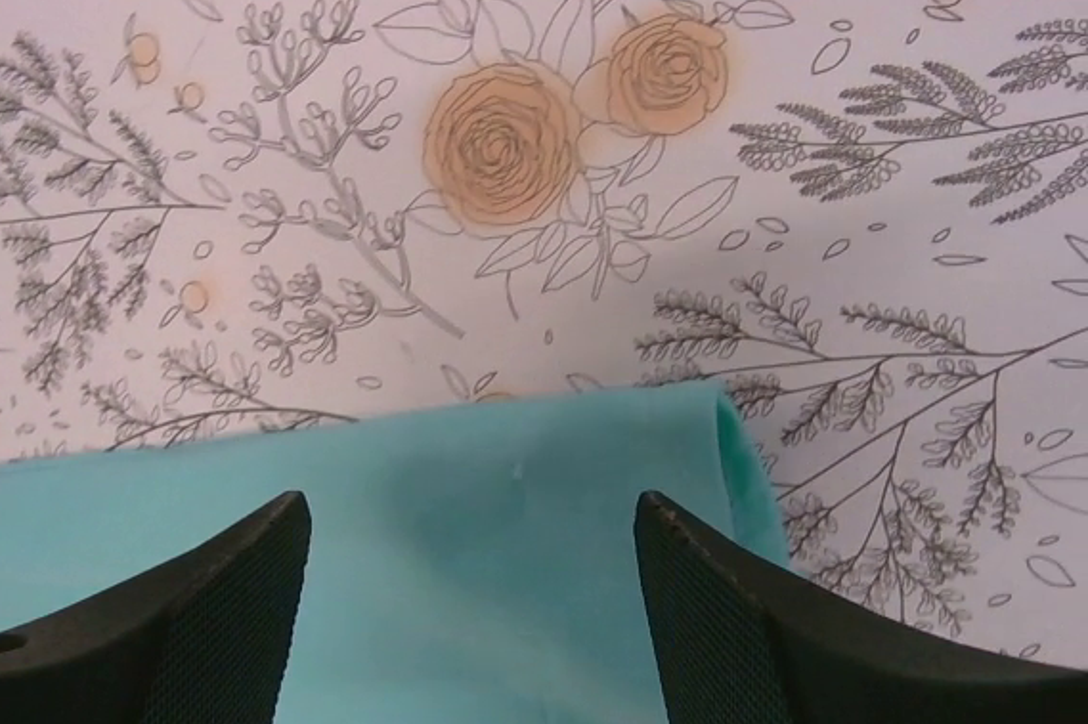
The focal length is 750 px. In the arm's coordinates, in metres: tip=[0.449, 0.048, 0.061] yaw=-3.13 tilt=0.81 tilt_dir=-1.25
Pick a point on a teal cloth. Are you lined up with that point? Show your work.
Teal cloth: pixel (469, 713)
Going straight down, the gripper lands at: (521, 472)
Error right in the picture ~ -0.015 m
Error up in the picture ~ -0.069 m
Picture right, in the arm's axes = (cos(yaw), sin(yaw)) = (cos(-3.13), sin(-3.13)) = (-1.000, -0.012)
Picture up, in the arm's axes = (-sin(yaw), cos(yaw)) = (0.012, -1.000)
Move = error right * picture right + error up * picture up = -0.015 * (-1.000, -0.012) + (-0.069) * (0.012, -1.000) = (0.014, 0.069) m
Target = tip + move = (0.449, 0.048) + (0.014, 0.069) = (0.463, 0.117) m
Length of the move = sqrt(0.014**2 + 0.069**2) = 0.070 m
Lined up (within 0.02 m)? 0.070 >= 0.02, so no
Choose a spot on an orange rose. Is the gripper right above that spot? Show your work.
Orange rose: pixel (660, 79)
Going straight down, the gripper lands at: (521, 472)
Error right in the picture ~ 0.031 m
Error up in the picture ~ 0.092 m
Picture right, in the arm's axes = (cos(yaw), sin(yaw)) = (cos(-3.13), sin(-3.13)) = (-1.000, -0.012)
Picture up, in the arm's axes = (-sin(yaw), cos(yaw)) = (0.012, -1.000)
Move = error right * picture right + error up * picture up = 0.031 * (-1.000, -0.012) + 0.092 * (0.012, -1.000) = (-0.030, -0.092) m
Target = tip + move = (0.449, 0.048) + (-0.030, -0.092) = (0.419, -0.044) m
Length of the move = sqrt((-0.030)**2 + (-0.092)**2) = 0.097 m
Lined up (within 0.02 m)? 0.097 >= 0.02, so no
